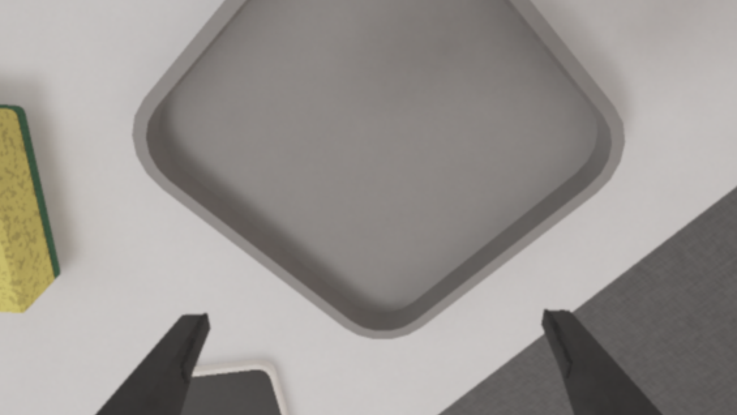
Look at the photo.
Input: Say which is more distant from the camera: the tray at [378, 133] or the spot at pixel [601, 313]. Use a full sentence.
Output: Given the tray at [378, 133] and the spot at pixel [601, 313], the farther one from the lens is the spot at pixel [601, 313].
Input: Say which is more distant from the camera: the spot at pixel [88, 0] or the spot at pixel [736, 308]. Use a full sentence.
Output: Given the spot at pixel [88, 0] and the spot at pixel [736, 308], the farther one from the lens is the spot at pixel [736, 308].
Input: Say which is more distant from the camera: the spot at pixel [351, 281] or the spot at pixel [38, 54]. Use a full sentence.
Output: Given the spot at pixel [351, 281] and the spot at pixel [38, 54], the farther one from the lens is the spot at pixel [351, 281].
